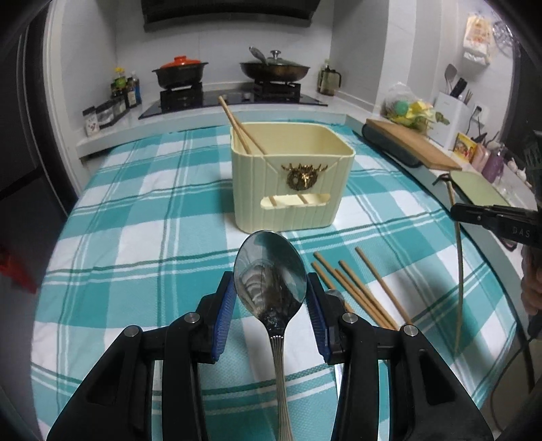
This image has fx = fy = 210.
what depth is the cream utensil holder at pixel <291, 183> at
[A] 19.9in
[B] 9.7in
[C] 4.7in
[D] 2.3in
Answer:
[B]
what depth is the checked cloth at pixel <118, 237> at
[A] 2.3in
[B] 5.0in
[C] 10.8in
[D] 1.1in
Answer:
[C]
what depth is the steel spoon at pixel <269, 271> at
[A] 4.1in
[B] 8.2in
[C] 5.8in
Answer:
[A]
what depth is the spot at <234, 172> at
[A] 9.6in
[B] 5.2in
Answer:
[A]
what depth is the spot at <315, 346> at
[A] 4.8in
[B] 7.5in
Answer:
[B]
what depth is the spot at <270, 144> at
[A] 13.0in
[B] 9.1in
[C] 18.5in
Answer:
[A]
